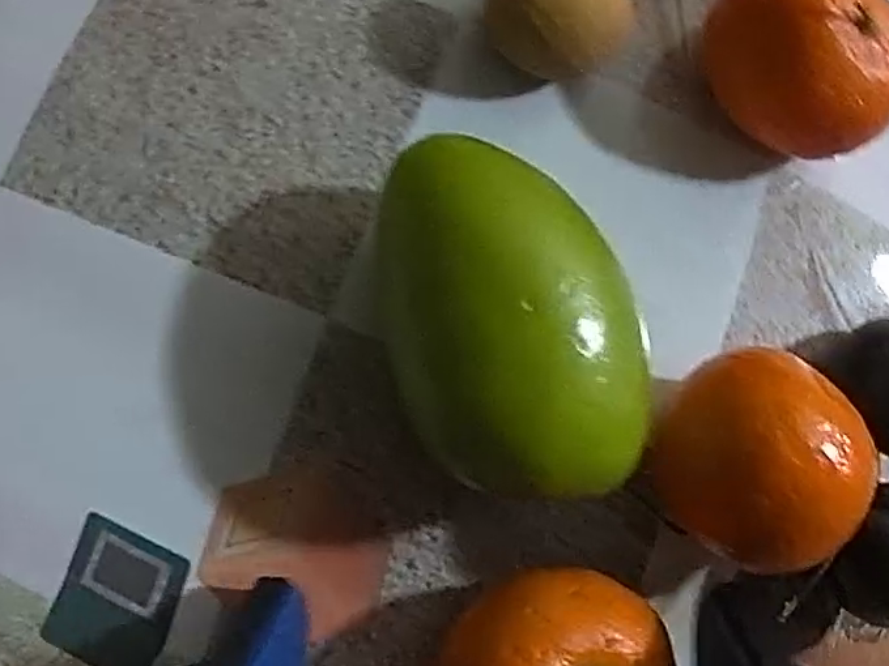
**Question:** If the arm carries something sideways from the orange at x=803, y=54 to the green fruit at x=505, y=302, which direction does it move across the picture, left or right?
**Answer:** Left

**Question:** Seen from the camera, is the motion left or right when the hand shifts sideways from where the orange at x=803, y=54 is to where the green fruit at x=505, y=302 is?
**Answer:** Left

